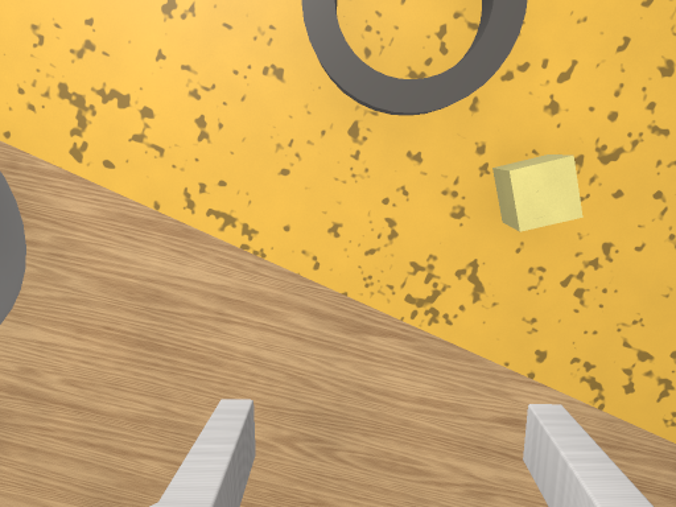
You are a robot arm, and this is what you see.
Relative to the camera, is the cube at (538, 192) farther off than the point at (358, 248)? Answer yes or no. No.
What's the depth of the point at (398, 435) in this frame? Approx. 317 millimeters.
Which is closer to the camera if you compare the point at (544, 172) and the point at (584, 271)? The point at (544, 172).
